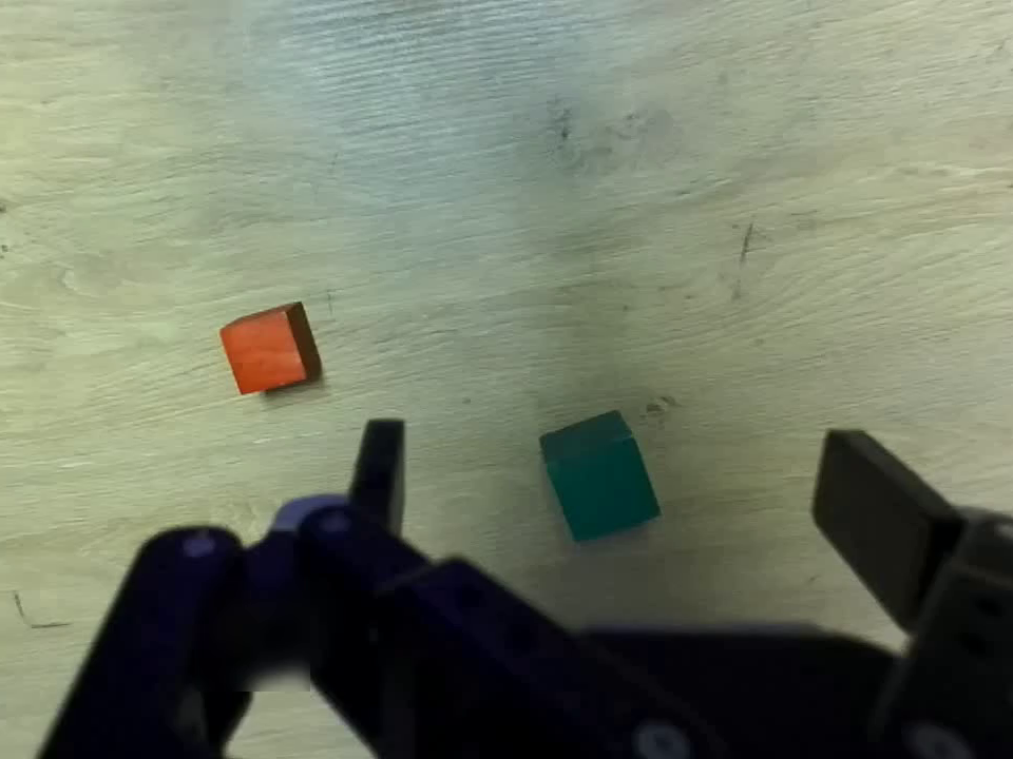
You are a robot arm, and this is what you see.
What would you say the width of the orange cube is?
4.6 centimeters
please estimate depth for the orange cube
41.7 centimeters
